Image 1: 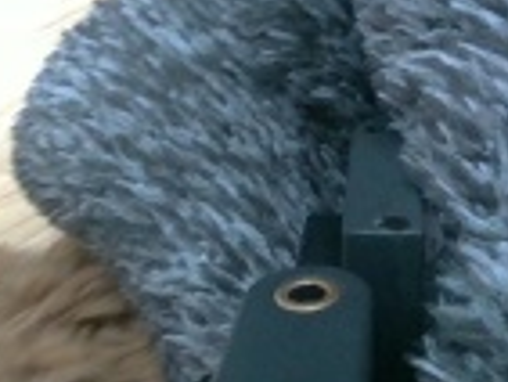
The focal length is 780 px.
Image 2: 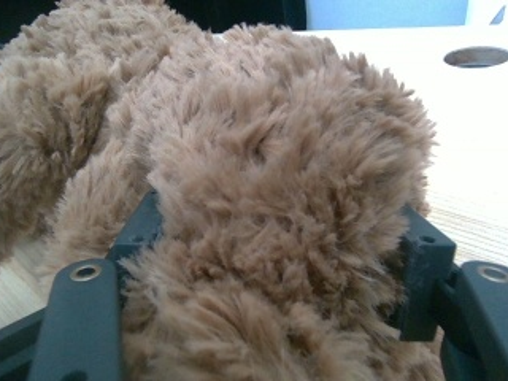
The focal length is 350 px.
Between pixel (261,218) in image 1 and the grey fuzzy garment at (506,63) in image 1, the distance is 5cm.
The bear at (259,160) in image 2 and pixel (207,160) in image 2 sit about 1cm from each other.
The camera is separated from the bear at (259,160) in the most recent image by 8cm.
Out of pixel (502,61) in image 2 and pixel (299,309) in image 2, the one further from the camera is pixel (502,61) in image 2.
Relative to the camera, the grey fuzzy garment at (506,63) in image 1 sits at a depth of 9cm.
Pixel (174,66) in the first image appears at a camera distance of 13cm.
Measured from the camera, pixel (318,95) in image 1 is 13cm away.
